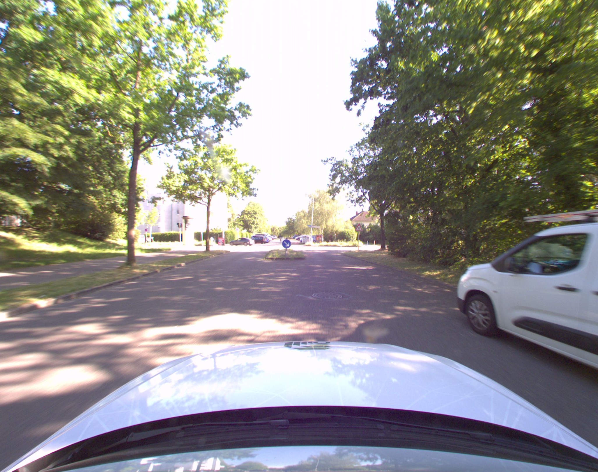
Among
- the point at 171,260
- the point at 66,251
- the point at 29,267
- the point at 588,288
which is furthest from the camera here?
the point at 66,251

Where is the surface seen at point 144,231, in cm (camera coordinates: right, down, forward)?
(-3333, -109, 6166)

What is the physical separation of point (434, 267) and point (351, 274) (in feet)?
12.6

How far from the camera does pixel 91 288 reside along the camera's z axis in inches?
332

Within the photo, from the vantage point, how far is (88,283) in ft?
29.4

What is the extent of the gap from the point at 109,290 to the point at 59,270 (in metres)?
5.55

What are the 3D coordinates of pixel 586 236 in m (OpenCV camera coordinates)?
(3.16, 0.00, 3.05)

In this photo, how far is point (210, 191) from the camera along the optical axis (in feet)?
82.9

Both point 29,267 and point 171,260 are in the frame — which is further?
point 171,260

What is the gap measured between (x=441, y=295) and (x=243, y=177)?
19.8m

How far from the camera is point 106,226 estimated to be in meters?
27.8

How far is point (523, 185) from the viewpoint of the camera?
756 centimetres

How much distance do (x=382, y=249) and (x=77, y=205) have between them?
22068mm

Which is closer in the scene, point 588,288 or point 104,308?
point 588,288

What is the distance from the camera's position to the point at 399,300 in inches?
265

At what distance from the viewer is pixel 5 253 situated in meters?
15.9

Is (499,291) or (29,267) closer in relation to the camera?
(499,291)

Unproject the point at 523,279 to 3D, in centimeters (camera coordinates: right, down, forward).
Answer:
(298, 57, 370)

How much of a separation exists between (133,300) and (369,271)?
29.5ft

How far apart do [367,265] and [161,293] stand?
10348mm

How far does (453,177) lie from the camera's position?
11328 millimetres

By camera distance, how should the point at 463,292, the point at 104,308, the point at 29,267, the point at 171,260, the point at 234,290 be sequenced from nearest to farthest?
the point at 463,292 < the point at 104,308 < the point at 234,290 < the point at 29,267 < the point at 171,260

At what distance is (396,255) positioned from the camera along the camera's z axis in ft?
59.5
